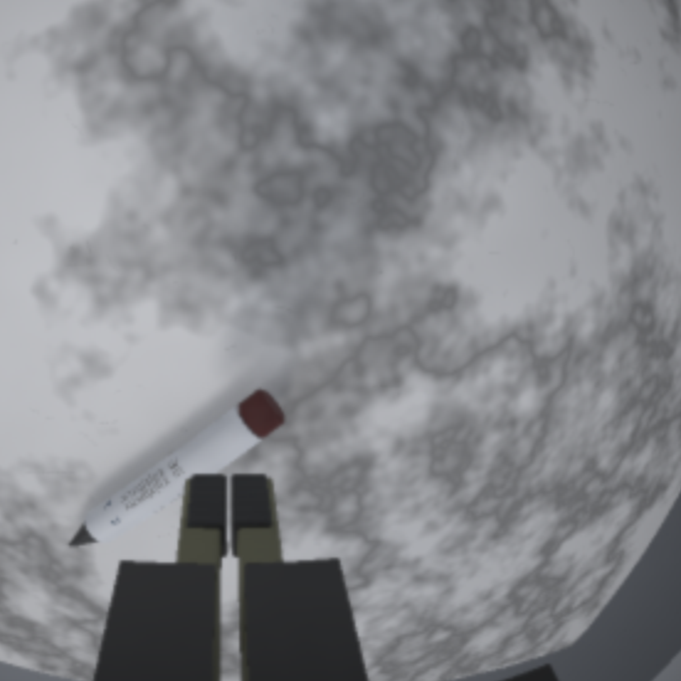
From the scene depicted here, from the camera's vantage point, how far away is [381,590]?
18.4cm

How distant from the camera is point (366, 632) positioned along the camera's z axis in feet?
0.640

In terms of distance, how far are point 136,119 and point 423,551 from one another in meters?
0.186

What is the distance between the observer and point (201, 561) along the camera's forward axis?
0.085 m

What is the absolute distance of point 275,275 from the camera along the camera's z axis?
0.125m

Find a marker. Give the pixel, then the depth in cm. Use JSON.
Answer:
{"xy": [181, 465], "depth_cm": 12.5}

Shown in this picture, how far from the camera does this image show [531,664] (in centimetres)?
161.5

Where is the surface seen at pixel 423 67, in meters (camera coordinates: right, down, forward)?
(0.028, -0.075, 0.117)

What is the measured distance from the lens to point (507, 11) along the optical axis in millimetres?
118

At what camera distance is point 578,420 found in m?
0.182

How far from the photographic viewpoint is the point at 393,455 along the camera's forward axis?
157 millimetres

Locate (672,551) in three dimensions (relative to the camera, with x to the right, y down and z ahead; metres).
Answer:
(1.583, 0.978, 1.663)

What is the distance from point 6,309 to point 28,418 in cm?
3.5
